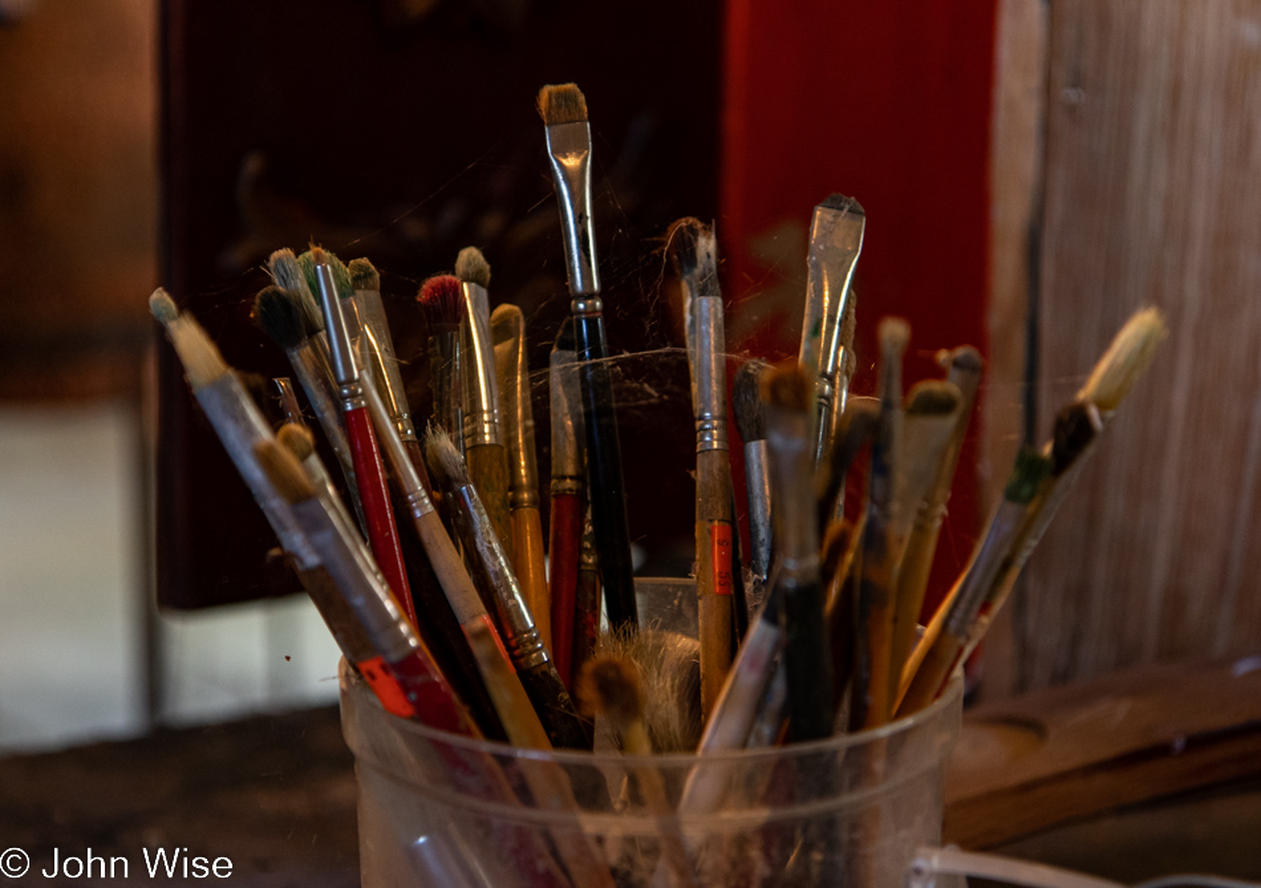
| the black brush handle seen at (605, 473) aperture needed (millimetres) | 7 |
| longest side of the metal ferrule seen at (240, 450) (millimetres) | 34 |
| the metal ferrule seen at (240, 450) physical width (millimetres) | 8 |
| the yellow brush handle seen at (532, 568)_width (millimetres) | 7 |
